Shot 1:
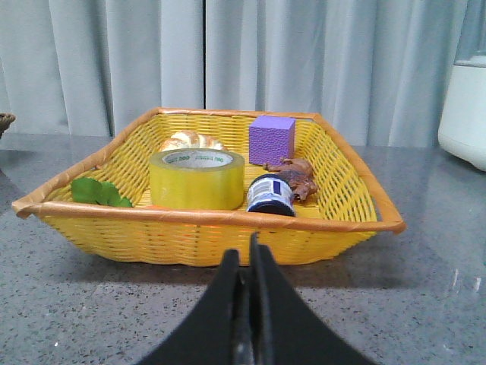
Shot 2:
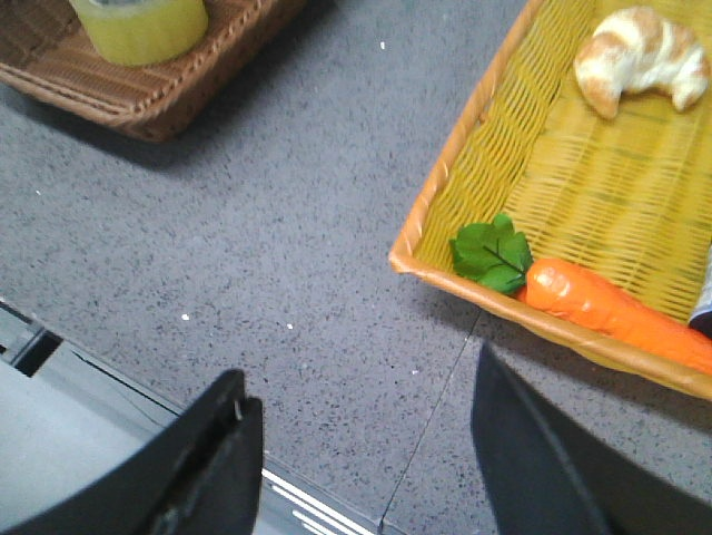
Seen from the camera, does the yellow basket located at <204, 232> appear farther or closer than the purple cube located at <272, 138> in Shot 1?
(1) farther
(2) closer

2

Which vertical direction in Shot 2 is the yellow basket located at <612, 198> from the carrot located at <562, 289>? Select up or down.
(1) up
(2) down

1

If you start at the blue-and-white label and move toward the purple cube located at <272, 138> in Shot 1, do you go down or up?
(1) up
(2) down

1

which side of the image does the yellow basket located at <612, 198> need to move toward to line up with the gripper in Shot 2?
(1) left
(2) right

1

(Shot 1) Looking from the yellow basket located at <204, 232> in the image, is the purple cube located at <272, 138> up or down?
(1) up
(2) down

1

